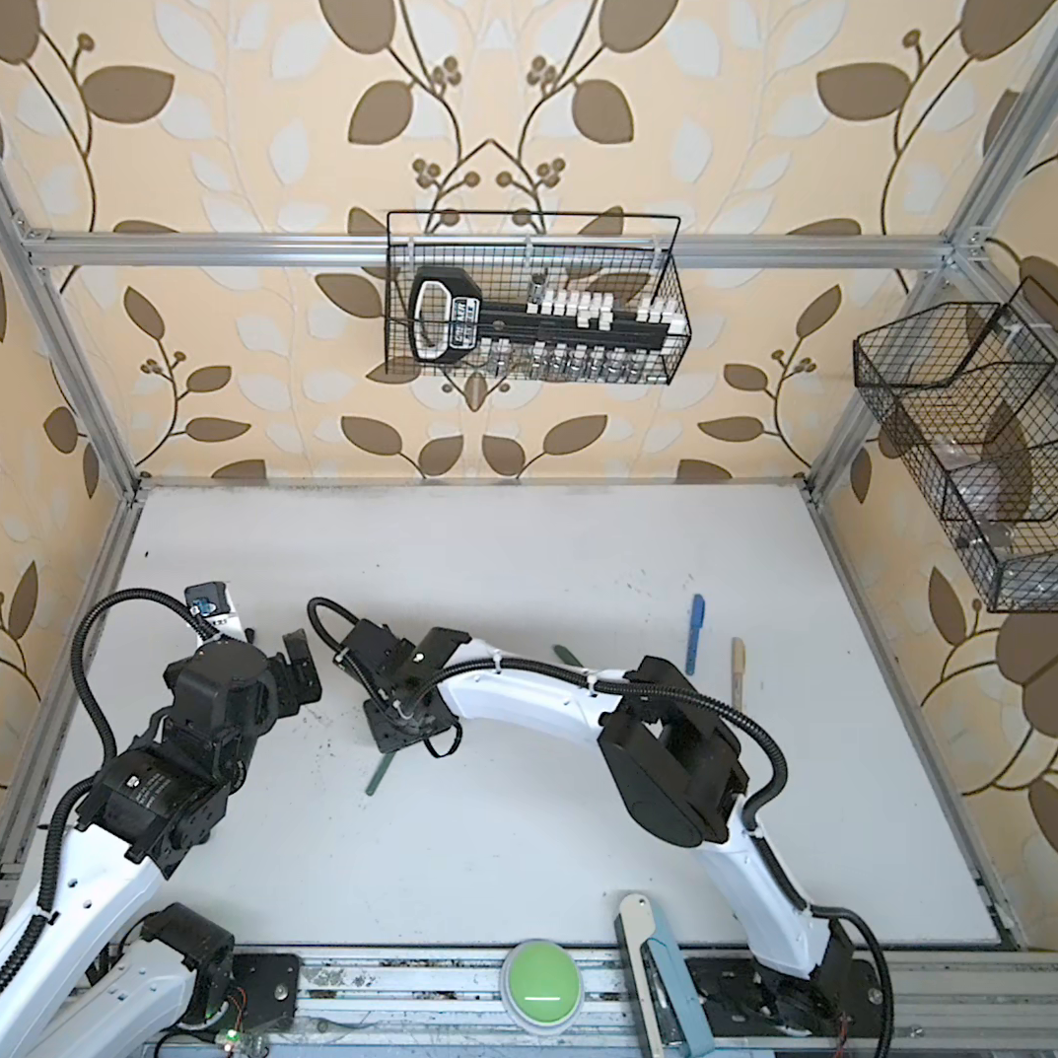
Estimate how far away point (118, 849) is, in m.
0.492
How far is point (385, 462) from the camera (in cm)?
123.0
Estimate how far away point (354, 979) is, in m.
0.765
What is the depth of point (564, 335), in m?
0.843
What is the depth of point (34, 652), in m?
0.979
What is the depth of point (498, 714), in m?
0.626
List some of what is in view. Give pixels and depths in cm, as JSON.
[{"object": "grey teal tool holder", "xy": [667, 1011], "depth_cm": 72.0}, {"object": "black bit set case", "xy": [549, 333], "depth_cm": 84.6}, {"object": "aluminium frame rails", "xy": [365, 1000], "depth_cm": 76.3}, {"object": "green round button", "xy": [542, 989], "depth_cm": 73.2}]
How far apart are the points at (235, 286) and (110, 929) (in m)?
0.797
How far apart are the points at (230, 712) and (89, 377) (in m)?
0.758
